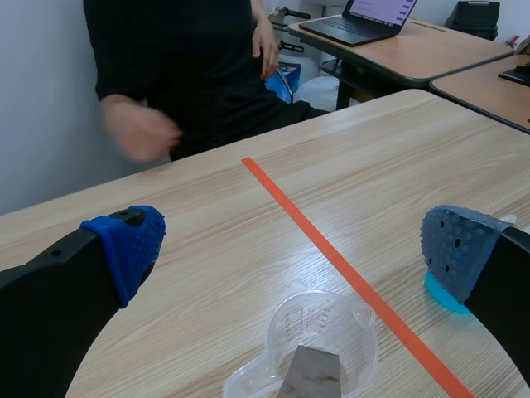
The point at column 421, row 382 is 0.0 inches above the table.
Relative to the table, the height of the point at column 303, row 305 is 2.9 inches.
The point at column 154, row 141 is 1.2 inches above the table.
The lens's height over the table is 13.8 inches.
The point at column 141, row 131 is 2.0 inches above the table.
